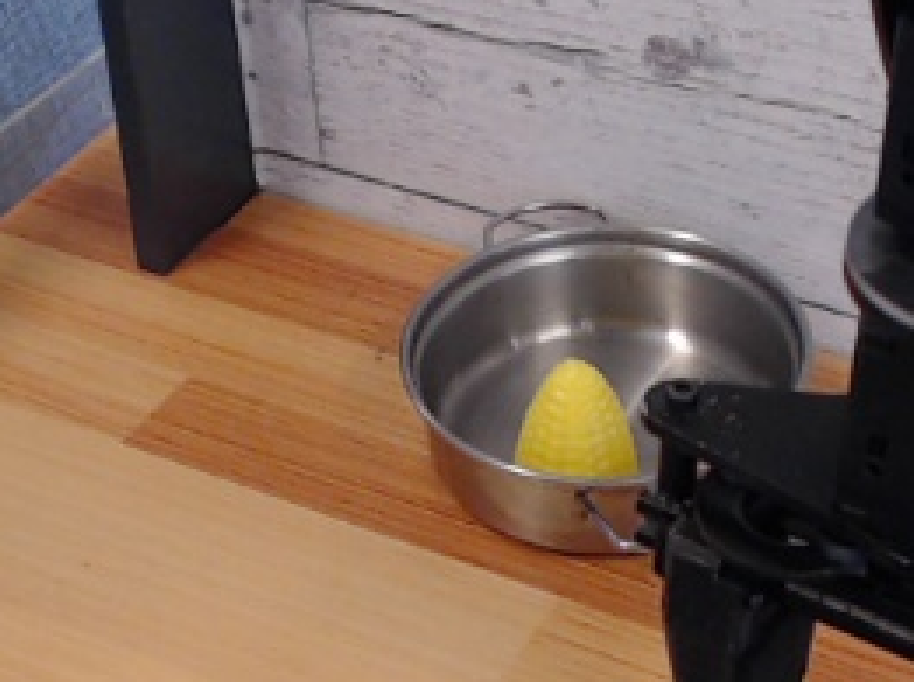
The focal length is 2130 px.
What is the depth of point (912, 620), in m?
0.33
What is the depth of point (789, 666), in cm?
36.3
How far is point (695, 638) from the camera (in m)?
0.34
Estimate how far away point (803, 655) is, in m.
0.37
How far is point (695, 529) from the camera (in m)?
0.33
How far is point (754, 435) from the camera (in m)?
0.33
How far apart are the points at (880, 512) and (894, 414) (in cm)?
1.8
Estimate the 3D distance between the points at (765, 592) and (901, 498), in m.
0.04
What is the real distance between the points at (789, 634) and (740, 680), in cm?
1.8
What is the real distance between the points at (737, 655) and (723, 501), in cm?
2.5
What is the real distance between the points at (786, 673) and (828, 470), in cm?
5.3
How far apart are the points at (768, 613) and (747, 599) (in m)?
0.01
